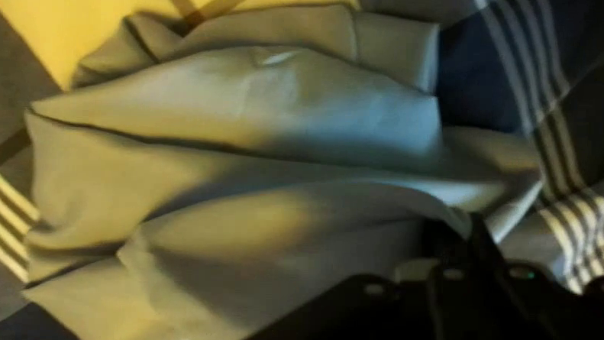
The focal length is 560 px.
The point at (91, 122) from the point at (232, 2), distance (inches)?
It's about 3.7 inches.
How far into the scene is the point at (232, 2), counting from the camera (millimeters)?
The camera is 301 millimeters from the point at (232, 2).
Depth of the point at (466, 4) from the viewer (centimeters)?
Maybe 31.0 centimeters.
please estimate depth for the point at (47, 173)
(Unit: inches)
Looks like 11.9 inches.
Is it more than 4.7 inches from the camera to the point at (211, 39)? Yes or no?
yes
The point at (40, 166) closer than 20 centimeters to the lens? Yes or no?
no
